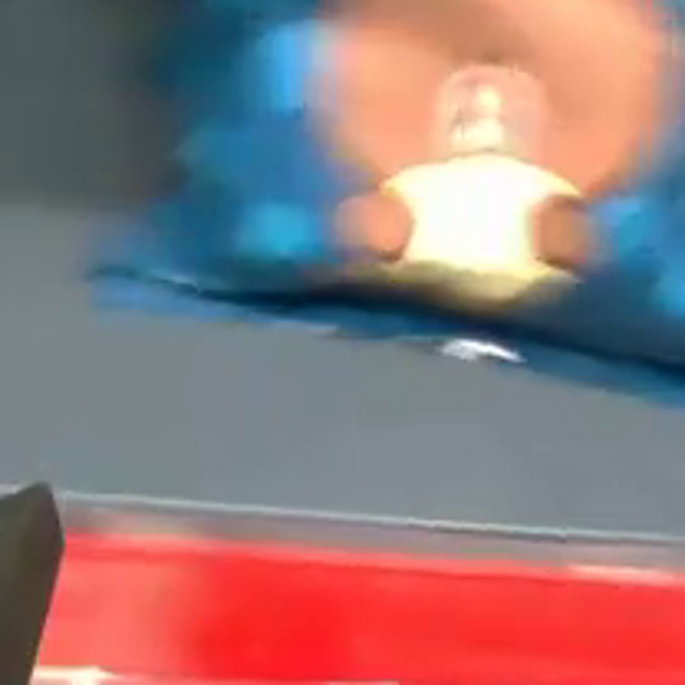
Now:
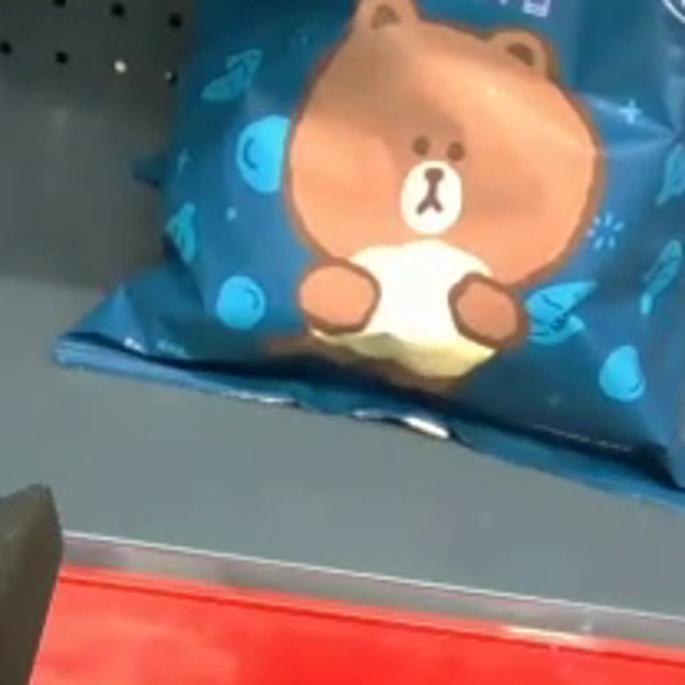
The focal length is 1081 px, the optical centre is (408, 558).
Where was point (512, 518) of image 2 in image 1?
[572, 443]
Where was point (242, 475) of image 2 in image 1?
[289, 418]
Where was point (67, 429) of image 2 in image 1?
[100, 379]
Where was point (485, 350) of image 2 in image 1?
[544, 271]
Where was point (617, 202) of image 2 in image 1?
out of view
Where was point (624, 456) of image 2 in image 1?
out of view
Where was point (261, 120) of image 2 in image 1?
[288, 27]
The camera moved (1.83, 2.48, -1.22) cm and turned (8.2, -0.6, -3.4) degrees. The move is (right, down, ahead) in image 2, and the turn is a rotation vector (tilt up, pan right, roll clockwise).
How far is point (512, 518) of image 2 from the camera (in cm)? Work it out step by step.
In image 1: (572, 443)
Lens distortion: small
Corrected for the turn = (572, 443) rotated by (-8.2, 0.6, 3.4) degrees = (585, 608)
Disparity in y = 608 - 518 = 90 px
Pixels from centre = 608 - 558 = 50 px
Depth = (focal length * move down - pixels from centre * move ahead) / disparity = (1081 * 2.48 - 50 * (-1.22)) / 90 = (2680.88 - (-61)) / 90 = 2741.88 / 90 = 30.5 cm
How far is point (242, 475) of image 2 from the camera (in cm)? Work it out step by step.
In image 1: (289, 418)
Lens distortion: small
Corrected for the turn = (289, 418) rotated by (-8.2, 0.6, 3.4) degrees = (305, 567)
Disparity in y = 567 - 475 = 92 px
Pixels from centre = 567 - 558 = 9 px
Depth = (focal length * move down - pixels from centre * move ahead) / disparity = (1081 * 2.48 - 9 * (-1.22)) / 92 = (2680.88 - (-10.98)) / 92 = 2691.86 / 92 = 29.3 cm
